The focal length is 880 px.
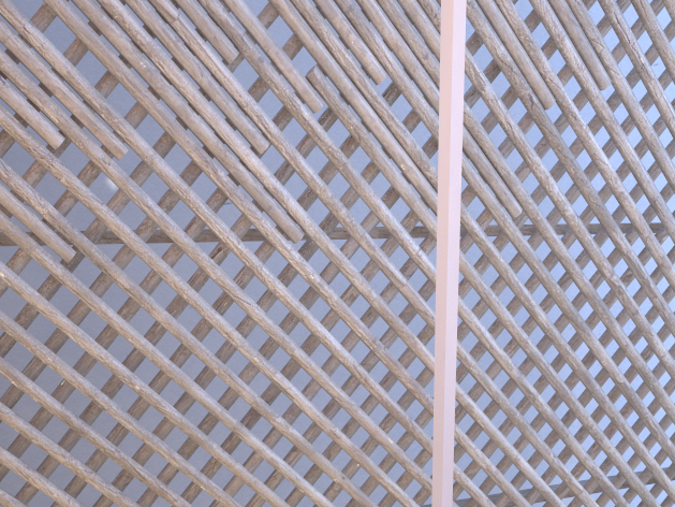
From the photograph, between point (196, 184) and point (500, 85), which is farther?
point (500, 85)

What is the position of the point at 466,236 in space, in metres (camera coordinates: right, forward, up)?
(0.34, 2.52, 0.04)

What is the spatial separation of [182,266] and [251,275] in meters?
1.19

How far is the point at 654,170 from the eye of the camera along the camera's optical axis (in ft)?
9.05

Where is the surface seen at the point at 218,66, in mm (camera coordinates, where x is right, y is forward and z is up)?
(-251, 2181, 365)

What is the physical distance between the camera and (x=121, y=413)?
2091 millimetres

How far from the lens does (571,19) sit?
2540 mm

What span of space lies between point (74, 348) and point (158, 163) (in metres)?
1.40

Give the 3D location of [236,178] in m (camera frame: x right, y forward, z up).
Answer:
(-0.23, 2.21, 0.15)

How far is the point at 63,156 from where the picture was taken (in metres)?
3.30

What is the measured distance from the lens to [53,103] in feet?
6.72

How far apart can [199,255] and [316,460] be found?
574mm

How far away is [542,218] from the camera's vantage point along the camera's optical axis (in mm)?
2535

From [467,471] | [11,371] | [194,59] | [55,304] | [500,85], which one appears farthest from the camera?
[500,85]

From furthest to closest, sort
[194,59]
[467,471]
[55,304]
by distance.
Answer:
[55,304], [467,471], [194,59]

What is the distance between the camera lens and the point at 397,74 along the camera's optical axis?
92.7 inches

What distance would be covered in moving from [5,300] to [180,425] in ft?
4.43

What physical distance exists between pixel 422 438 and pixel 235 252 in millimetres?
695

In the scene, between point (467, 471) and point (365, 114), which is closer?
point (365, 114)

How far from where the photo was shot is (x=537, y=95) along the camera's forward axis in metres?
2.53

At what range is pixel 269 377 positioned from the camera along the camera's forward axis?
2.24m

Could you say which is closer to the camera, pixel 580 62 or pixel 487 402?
pixel 580 62

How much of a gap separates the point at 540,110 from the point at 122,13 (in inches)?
40.7
